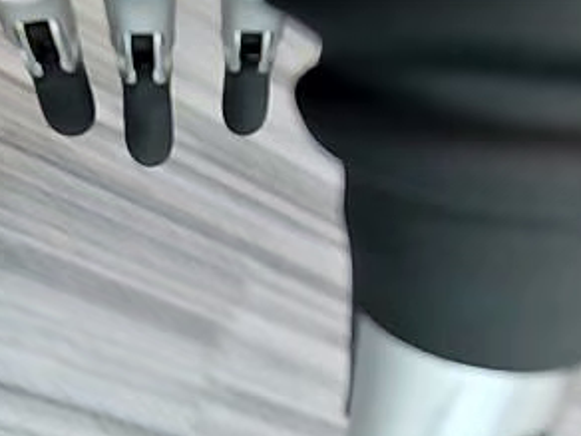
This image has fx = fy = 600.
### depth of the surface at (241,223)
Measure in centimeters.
65.7 centimeters

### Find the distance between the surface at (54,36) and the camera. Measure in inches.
5.6 inches

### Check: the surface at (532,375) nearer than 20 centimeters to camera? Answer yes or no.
yes

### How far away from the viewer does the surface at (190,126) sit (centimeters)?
63.8 centimeters

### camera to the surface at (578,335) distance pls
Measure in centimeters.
7.5 centimeters

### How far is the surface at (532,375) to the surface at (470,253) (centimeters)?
1.9 centimeters

